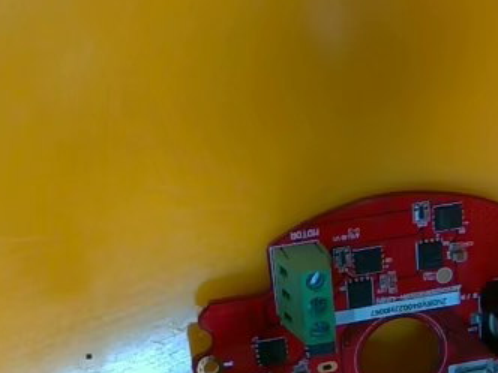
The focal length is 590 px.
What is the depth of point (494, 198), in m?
0.13
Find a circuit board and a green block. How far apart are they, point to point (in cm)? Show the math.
Circuit board: at (435, 261), depth ≈ 12.8 cm
Green block: at (303, 283), depth ≈ 11.1 cm
Offset in the image plane ≈ 3.2 cm
Depth offset = 12.8 - 11.1 = 1.7 cm
Straight-line distance = sqrt(offset in the image plane^2 + depth offset^2) = sqrt(3.2^2 + 1.7^2) = 3.6 cm
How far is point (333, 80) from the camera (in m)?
0.12
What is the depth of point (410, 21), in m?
0.11
